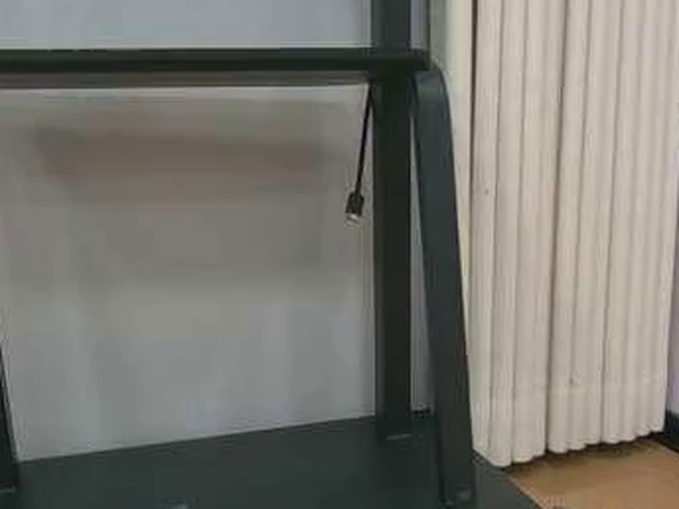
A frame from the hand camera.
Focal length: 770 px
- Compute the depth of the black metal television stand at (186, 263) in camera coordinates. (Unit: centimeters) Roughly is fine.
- I'd say 107 centimeters.
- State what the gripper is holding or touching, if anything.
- No gripper is visible in the photo, and nothing is seen being held or touched.
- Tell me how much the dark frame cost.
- Can't tell from the photo.
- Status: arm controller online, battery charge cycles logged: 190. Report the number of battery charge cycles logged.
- 190 cycles
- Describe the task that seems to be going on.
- No task is clearly under way; the view just shows a dark frame with a dangling cable.
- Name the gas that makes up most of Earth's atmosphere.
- Nitrogen
